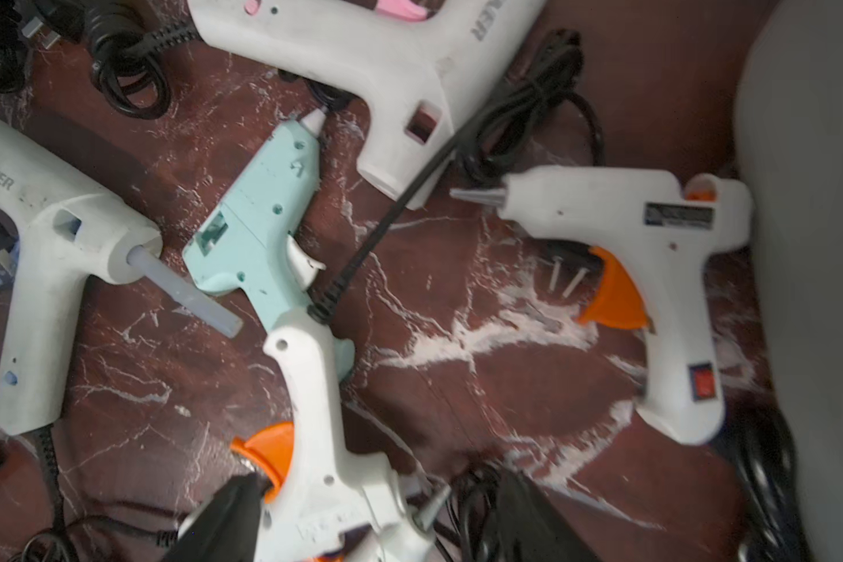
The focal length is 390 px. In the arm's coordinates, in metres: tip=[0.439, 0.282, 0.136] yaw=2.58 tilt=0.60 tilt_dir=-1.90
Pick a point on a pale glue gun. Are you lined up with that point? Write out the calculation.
Pale glue gun: pixel (656, 231)
Where the gripper would land if lowered straight down: (411, 400)
Offset right in the picture ≈ 0.109 m
Offset up in the picture ≈ 0.075 m
Picture right, in the arm's axes = (cos(yaw), sin(yaw)) = (cos(2.58), sin(2.58)) = (-0.846, 0.533)
Picture up, in the arm's axes = (-sin(yaw), cos(yaw)) = (-0.533, -0.846)
Move = offset right * picture right + offset up * picture up = 0.109 * (-0.846, 0.533) + 0.075 * (-0.533, -0.846) = (-0.132, -0.005) m
Goal = tip + move = (0.439, 0.282) + (-0.132, -0.005) = (0.307, 0.277) m
Length of the move = sqrt((-0.132)^2 + (-0.005)^2) = 0.132 m
Lined up (within 0.02 m)? 0.132 >= 0.02, so no
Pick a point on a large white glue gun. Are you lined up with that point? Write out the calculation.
Large white glue gun: pixel (83, 236)
Where the gripper would land if lowered straight down: (411, 400)
Offset right in the picture ≈ -0.170 m
Offset up in the picture ≈ 0.080 m
Picture right, in the arm's axes = (cos(yaw), sin(yaw)) = (cos(2.58), sin(2.58)) = (-0.846, 0.533)
Picture up, in the arm's axes = (-sin(yaw), cos(yaw)) = (-0.533, -0.846)
Move = offset right * picture right + offset up * picture up = -0.170 * (-0.846, 0.533) + 0.080 * (-0.533, -0.846) = (0.101, -0.158) m
Goal = tip + move = (0.439, 0.282) + (0.101, -0.158) = (0.540, 0.124) m
Length of the move = sqrt(0.101^2 + (-0.158)^2) = 0.188 m
Lined up (within 0.02 m)? 0.188 >= 0.02, so no
